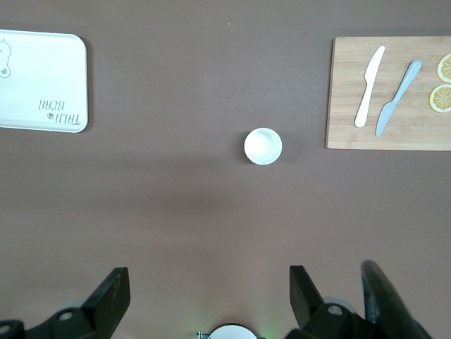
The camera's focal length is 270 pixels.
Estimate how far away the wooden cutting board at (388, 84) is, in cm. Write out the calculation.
Real size ≈ 23.9 cm
Endpoints: (388, 37), (388, 149)
Size in the image = 149 - 37 = 112 px
Distance = focal length × real size / size in the image = 270 × 23.9 / 112 = 57.6 cm
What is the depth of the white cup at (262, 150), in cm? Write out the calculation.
Real size ≈ 7.7 cm
Endpoints: (262, 128), (262, 164)
Size in the image = 164 - 128 = 36 px
Distance = focal length × real size / size in the image = 270 × 7.7 / 36 = 57.8 cm
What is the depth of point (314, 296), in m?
0.12
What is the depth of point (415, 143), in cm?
60.9
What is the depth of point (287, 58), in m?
0.60
